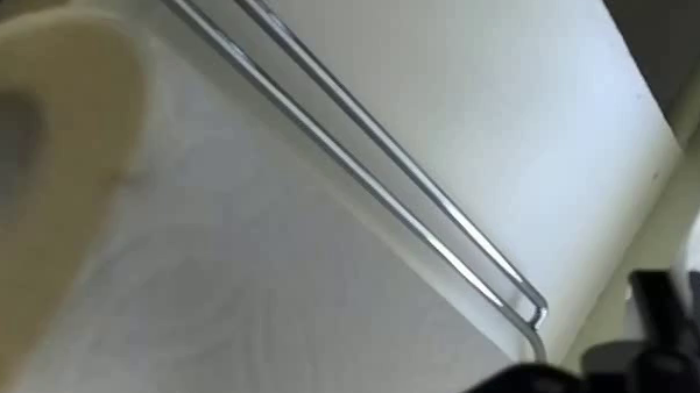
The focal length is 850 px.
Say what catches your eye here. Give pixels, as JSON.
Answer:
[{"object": "wire holder bar", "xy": [316, 93]}]

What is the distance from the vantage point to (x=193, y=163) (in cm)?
15.5

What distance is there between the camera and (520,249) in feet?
1.378

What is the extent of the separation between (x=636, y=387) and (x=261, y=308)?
0.072 metres

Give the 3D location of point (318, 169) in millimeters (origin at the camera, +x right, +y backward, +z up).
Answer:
(-11, -319, 10)

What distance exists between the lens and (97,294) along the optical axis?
13.3cm

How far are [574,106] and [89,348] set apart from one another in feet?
1.093

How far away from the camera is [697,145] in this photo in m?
0.495

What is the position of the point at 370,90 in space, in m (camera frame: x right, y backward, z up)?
(0.009, -0.337, 0.041)

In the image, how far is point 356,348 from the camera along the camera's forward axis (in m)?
0.186

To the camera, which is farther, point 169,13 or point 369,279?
point 169,13

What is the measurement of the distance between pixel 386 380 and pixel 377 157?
0.506ft

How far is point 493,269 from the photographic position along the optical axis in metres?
0.397

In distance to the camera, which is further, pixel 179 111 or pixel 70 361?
pixel 179 111

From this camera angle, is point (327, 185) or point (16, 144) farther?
point (327, 185)

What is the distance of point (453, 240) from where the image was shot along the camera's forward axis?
37.3cm

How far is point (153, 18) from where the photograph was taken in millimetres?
275

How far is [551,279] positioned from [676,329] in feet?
1.036
